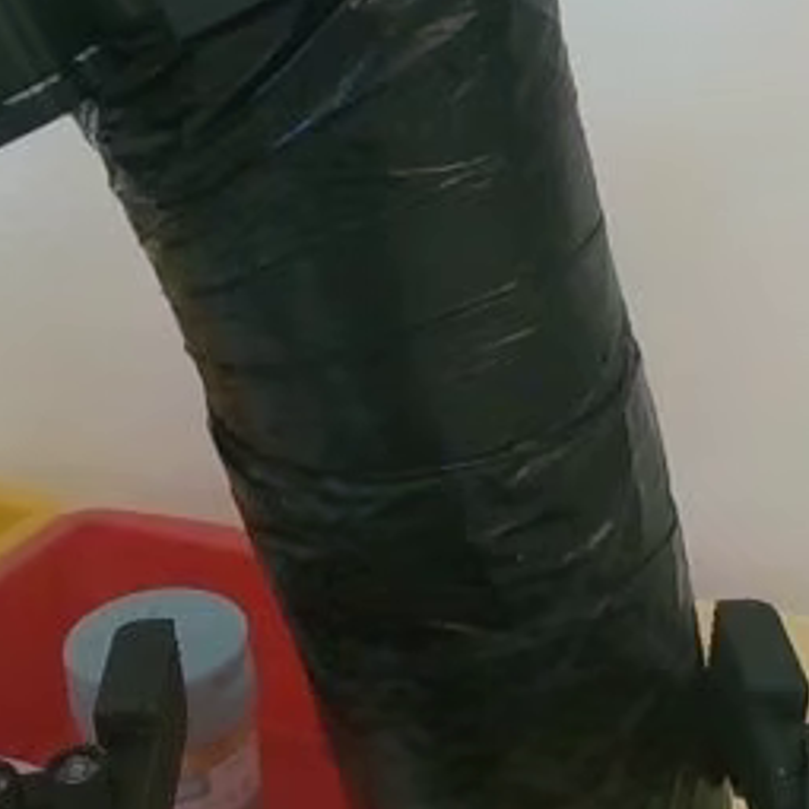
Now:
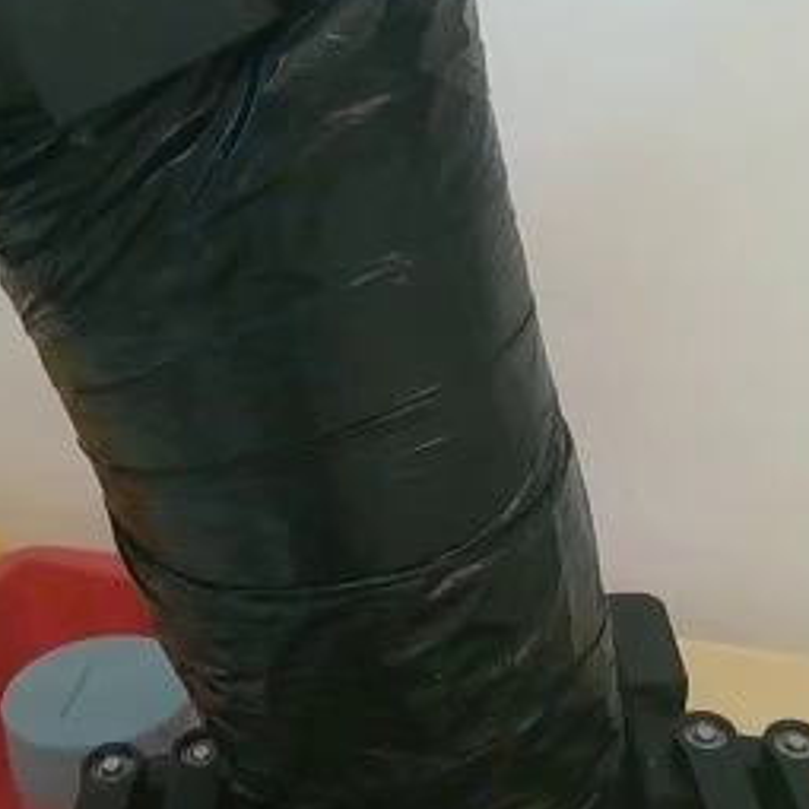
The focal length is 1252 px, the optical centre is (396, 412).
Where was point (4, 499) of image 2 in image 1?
[64, 465]
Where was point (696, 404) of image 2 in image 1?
[744, 373]
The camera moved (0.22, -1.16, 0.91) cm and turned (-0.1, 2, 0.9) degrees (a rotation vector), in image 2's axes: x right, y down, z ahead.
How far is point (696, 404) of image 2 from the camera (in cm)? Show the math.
Match in image 1: (744, 373)
Lens distortion: small
With the camera's turn undone = (744, 373) rotated by (0.1, -2, -0.9) degrees = (697, 366)
Parallax in y = 366 - 404 = -38 px
Pixels from centre = 366 - 412 = -46 px
Depth = (focal length · move down - pixels from centre · move ahead) / parallax = (1252 · (-1.16) - (-46) · 0.91) / (-38) = (-1452.32 - (-41.86)) / (-38) = -1410.46 / (-38) = 37.1 cm
